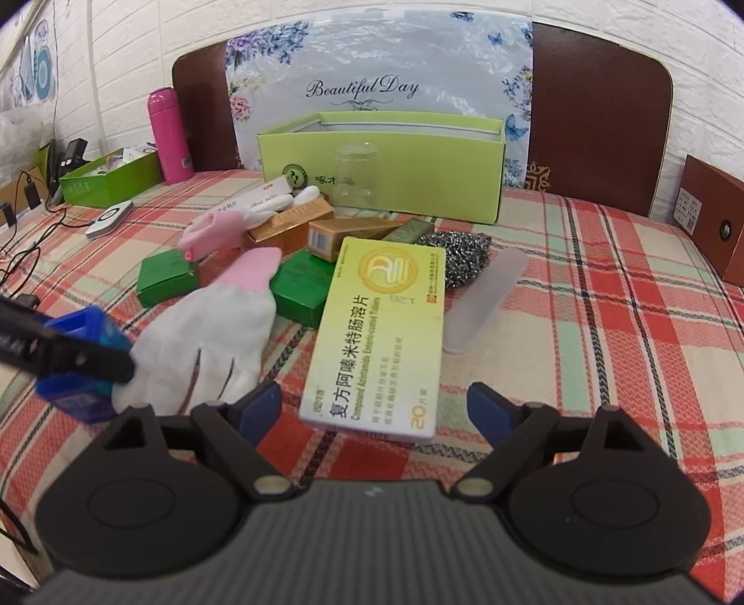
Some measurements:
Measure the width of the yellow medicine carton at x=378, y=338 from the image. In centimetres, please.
6.6
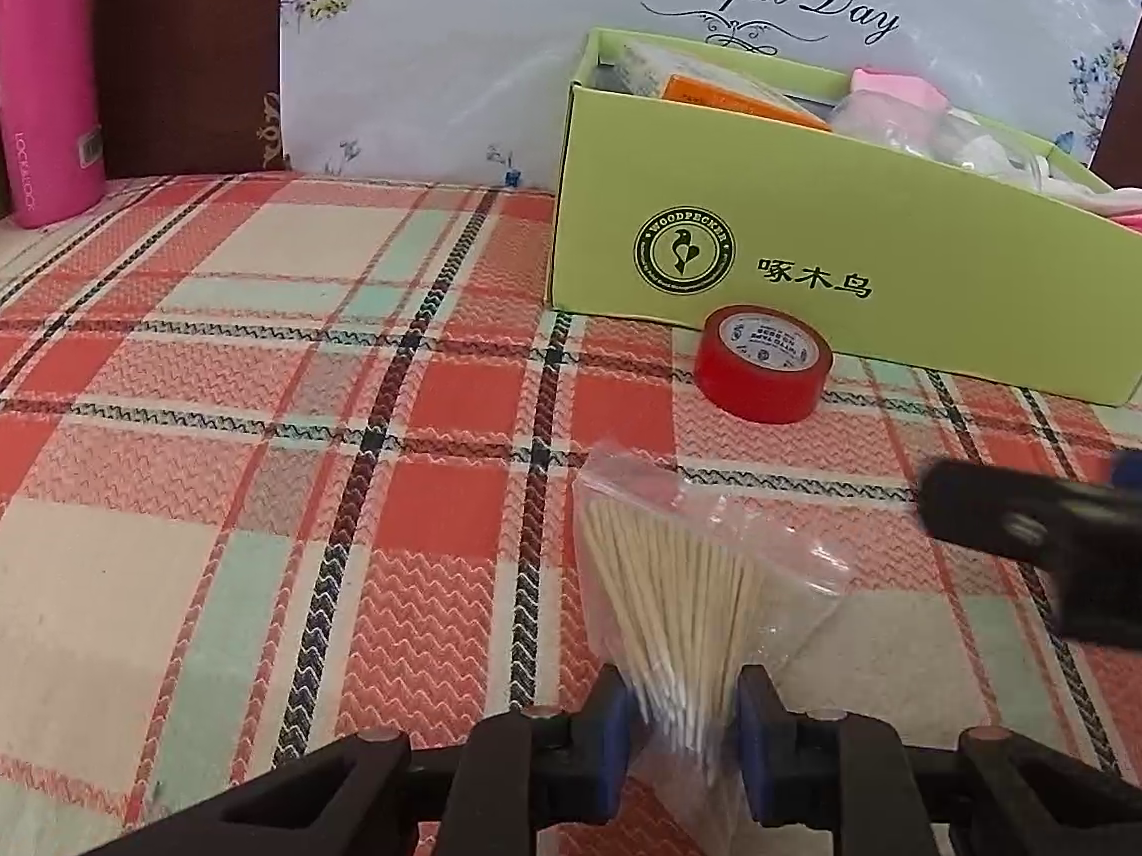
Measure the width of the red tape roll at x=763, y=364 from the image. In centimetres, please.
4.5
